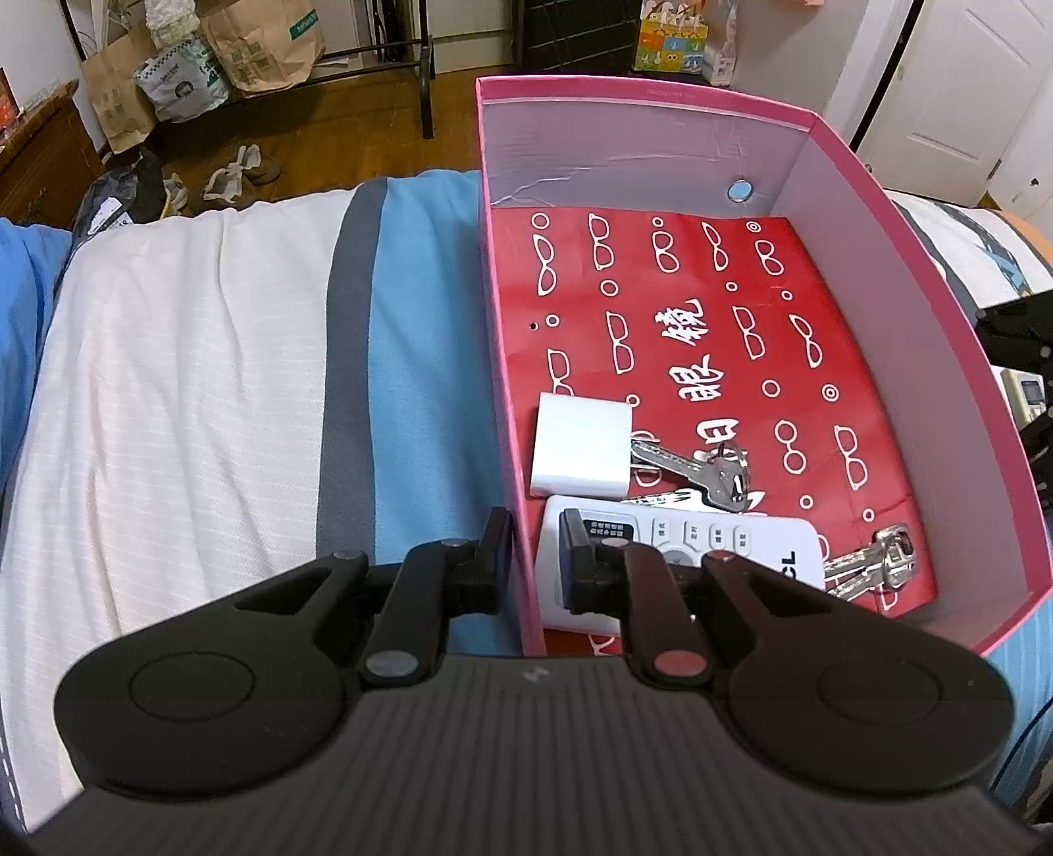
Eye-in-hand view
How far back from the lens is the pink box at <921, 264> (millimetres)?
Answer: around 184 millimetres
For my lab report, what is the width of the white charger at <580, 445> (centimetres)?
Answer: around 4.2 centimetres
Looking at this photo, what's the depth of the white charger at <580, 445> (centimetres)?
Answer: around 20.6 centimetres
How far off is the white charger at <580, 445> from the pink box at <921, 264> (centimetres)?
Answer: around 20.1 centimetres
